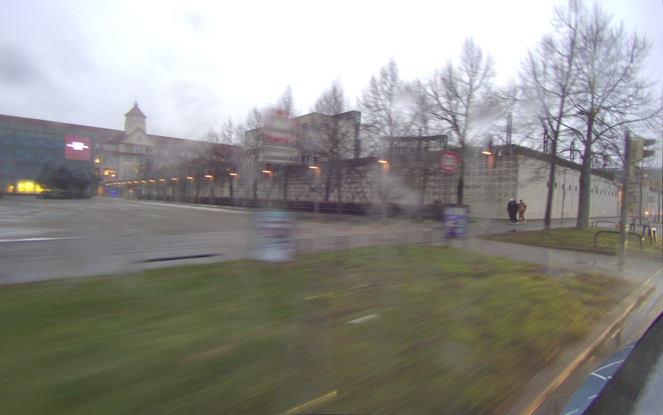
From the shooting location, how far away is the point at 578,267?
26.0 feet

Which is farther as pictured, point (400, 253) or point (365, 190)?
point (365, 190)

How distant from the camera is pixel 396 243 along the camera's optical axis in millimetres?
9800

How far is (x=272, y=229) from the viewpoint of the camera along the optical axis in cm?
1304

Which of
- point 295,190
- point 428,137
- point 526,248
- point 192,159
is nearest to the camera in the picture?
point 526,248

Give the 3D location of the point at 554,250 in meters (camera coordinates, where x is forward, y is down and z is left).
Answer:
(10.63, 1.40, -7.05)

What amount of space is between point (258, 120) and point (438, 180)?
31619 mm

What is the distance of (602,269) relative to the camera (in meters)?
7.63

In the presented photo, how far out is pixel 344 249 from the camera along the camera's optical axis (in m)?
8.86

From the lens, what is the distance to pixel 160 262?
22.4ft

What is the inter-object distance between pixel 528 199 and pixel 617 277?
26.3 meters

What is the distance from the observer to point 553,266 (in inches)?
316

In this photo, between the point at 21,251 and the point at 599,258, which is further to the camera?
the point at 599,258

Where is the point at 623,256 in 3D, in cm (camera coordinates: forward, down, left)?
(869, 129, -750)

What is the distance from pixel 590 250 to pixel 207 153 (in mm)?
55883

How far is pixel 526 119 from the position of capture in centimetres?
1647

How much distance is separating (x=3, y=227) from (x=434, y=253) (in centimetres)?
1462

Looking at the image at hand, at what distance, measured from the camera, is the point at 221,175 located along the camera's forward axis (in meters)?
53.3

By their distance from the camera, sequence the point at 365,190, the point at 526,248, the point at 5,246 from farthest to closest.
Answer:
1. the point at 365,190
2. the point at 526,248
3. the point at 5,246

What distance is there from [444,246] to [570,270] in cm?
313

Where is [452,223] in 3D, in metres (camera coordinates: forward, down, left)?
(10.02, 0.56, -3.67)

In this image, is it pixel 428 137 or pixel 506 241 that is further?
pixel 428 137

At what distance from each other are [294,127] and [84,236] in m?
7.78
